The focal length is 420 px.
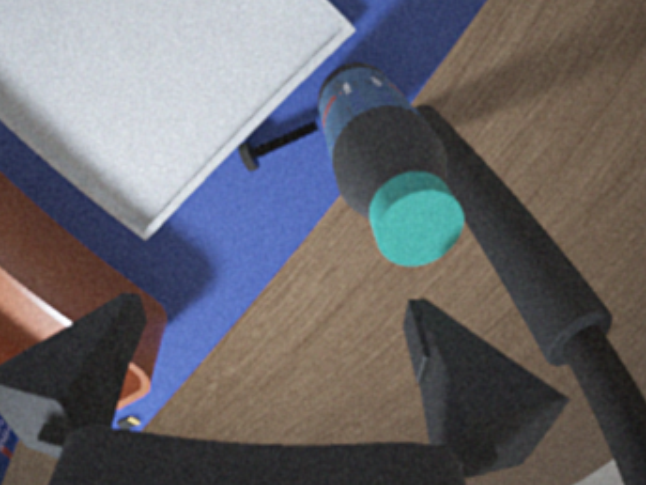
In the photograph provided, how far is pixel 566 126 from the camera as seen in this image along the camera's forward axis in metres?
0.972

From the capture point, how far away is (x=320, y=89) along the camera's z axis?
0.240 meters

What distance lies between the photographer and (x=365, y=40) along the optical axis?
226mm

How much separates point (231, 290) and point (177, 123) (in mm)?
145

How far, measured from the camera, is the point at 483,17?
2.597ft

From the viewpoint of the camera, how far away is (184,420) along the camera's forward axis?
1.645 meters

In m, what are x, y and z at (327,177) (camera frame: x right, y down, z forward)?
(0.003, -0.043, 0.279)

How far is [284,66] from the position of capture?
0.229 metres

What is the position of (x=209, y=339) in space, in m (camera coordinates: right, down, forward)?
(-0.101, 0.090, 0.368)

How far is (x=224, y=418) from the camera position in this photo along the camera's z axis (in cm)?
163.6

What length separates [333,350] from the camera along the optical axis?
139.3 cm
